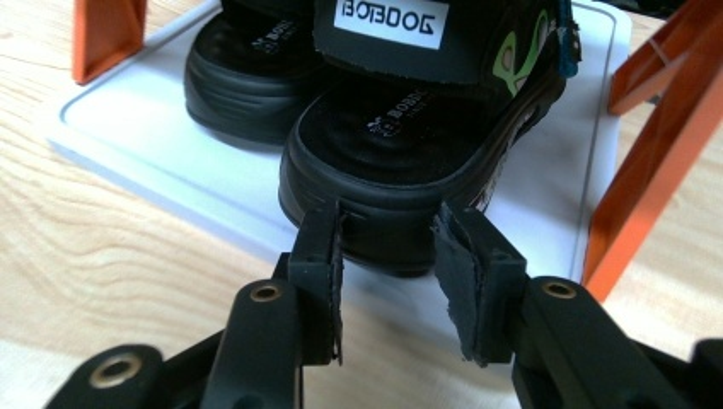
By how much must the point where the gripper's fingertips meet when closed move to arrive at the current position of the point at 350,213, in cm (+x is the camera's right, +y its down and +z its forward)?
(-1.1, -0.4, -1.8)

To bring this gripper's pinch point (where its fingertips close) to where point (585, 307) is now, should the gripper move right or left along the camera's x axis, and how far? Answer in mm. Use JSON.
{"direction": "right", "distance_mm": 29}

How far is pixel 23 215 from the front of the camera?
14.6cm

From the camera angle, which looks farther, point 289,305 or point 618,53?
point 618,53

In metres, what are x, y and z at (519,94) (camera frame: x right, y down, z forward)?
(0.056, -0.039, 0.131)

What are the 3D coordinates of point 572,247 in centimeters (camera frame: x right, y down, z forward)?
(7.7, 1.6, 13.4)

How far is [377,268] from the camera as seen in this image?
0.119m

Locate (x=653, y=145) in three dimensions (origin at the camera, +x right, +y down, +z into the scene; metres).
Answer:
(0.092, -0.018, 0.115)

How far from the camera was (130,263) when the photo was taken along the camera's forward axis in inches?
5.35

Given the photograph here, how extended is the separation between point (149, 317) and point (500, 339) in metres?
0.112

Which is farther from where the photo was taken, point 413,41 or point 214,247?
point 214,247

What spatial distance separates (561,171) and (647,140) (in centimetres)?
3.8

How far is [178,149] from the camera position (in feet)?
0.521

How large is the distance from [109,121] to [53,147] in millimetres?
26

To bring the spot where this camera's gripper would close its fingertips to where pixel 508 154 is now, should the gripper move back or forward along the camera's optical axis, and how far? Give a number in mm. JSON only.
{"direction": "forward", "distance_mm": 50}

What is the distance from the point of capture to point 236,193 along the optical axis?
146 millimetres

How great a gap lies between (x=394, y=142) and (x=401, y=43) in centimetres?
2.6

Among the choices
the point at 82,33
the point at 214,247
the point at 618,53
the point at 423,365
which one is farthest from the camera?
the point at 618,53

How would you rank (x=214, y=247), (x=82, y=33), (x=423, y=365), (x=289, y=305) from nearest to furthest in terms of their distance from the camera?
(x=289, y=305) < (x=423, y=365) < (x=214, y=247) < (x=82, y=33)

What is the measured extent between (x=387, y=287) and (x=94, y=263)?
0.353 feet

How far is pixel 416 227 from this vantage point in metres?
0.094

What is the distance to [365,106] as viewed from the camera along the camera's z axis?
12.4 cm

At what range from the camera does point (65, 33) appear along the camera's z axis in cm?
22.3

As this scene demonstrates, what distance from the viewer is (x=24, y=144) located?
168mm

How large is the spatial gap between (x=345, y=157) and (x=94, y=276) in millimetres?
105

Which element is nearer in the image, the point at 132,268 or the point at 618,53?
the point at 132,268

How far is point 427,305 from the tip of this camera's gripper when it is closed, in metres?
0.030
